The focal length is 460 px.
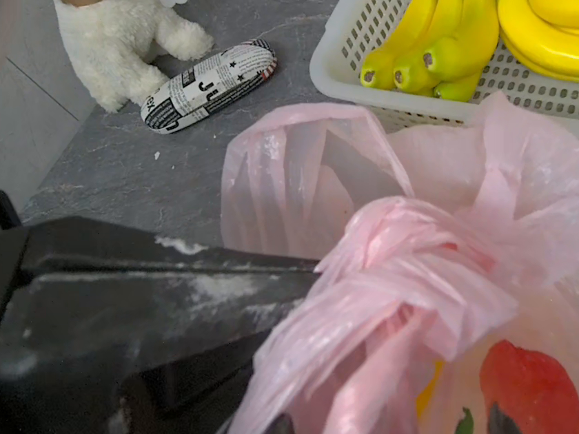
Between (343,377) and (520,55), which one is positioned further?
(520,55)

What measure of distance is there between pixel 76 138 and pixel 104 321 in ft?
1.950

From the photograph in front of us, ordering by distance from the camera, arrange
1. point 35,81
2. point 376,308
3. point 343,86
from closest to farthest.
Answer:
1. point 376,308
2. point 343,86
3. point 35,81

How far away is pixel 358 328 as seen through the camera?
9.7 cm

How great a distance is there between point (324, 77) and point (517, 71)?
0.196 m

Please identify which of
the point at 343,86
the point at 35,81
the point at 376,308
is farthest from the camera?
the point at 35,81

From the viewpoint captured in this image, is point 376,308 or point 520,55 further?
point 520,55

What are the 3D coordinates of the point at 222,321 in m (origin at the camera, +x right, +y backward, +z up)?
(-0.013, -0.110, -0.021)

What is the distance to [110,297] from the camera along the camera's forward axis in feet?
0.356

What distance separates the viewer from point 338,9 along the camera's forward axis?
38.3 centimetres

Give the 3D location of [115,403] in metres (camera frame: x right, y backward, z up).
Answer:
(-0.032, -0.106, -0.034)

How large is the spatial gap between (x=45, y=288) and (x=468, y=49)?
29.8cm

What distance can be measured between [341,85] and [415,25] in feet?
0.361

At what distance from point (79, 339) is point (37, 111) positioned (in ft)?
2.213

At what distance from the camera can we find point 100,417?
10.5cm

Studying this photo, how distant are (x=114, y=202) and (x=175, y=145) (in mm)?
83

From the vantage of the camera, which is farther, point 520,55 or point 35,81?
point 35,81

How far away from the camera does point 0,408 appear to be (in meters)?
0.098

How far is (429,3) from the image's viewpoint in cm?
39.4

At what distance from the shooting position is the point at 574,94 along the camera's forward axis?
1.179 feet

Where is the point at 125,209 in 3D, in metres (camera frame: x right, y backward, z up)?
(-0.161, -0.540, 0.011)

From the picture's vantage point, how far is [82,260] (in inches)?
4.63

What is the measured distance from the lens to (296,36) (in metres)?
0.566
